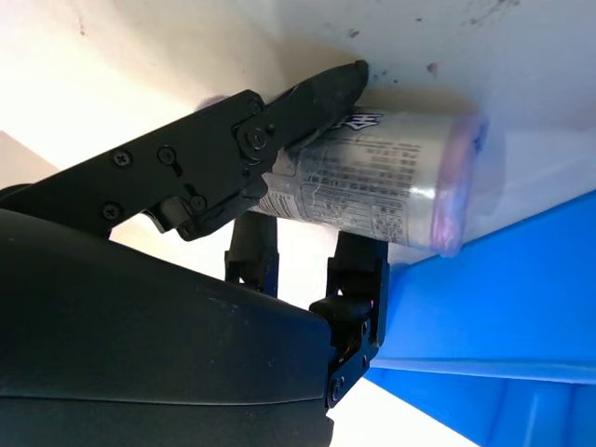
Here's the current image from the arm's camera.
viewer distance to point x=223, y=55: 6.0 inches
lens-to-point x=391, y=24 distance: 4.4 inches
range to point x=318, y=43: 5.0 inches
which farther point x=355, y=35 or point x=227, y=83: point x=227, y=83
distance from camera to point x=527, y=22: 3.8 inches
